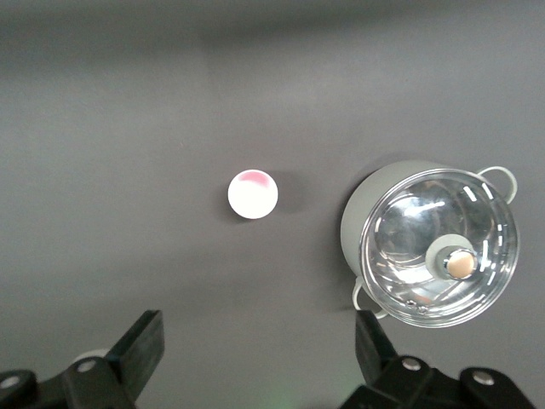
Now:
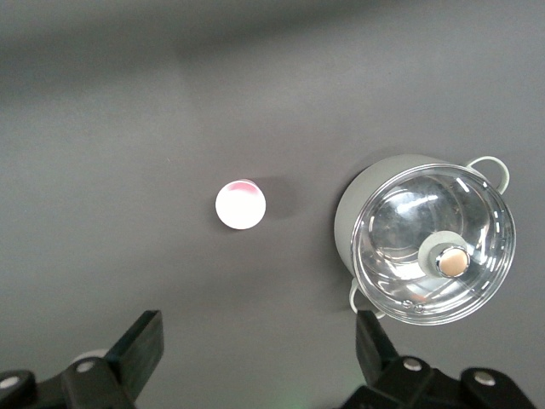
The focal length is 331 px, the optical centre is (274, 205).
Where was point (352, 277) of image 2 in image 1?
[355, 276]
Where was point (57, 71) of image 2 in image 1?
[78, 45]
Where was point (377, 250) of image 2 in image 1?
[381, 253]
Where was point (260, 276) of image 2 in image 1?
[262, 270]
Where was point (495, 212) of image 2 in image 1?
[500, 220]
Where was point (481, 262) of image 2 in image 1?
[485, 267]
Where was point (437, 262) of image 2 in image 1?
[445, 263]
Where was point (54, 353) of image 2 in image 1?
[43, 334]
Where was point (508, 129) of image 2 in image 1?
[514, 144]
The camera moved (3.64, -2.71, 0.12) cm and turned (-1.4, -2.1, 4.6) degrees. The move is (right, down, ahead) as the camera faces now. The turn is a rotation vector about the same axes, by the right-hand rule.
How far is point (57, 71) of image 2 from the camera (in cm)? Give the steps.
In image 1: (78, 45)
Lens distortion: small
With the camera's turn undone = (78, 45) rotated by (1.4, 2.1, -4.6) degrees = (80, 54)
Parallax in x = 80 − 57 = 23 px
Pixels from centre = 80 − 274 = -194 px
Depth = (focal length × move right − pixels from centre × move ahead) / parallax = (331 × 3.64 − (-194) × 0.12) / 23 = (1204.84 − (-23.28)) / 23 = 1228.12 / 23 = 53.4 cm
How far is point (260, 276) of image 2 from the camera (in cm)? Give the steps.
In image 1: (262, 270)
Lens distortion: small
With the camera's turn undone = (262, 270) rotated by (1.4, 2.1, -4.6) degrees = (279, 262)
Parallax in x = 279 − 260 = 19 px
Pixels from centre = 279 − 274 = 5 px
Depth = (focal length × move right − pixels from centre × move ahead) / parallax = (331 × 3.64 − 5 × 0.12) / 19 = (1204.84 − 0.6) / 19 = 1204.24 / 19 = 63.4 cm
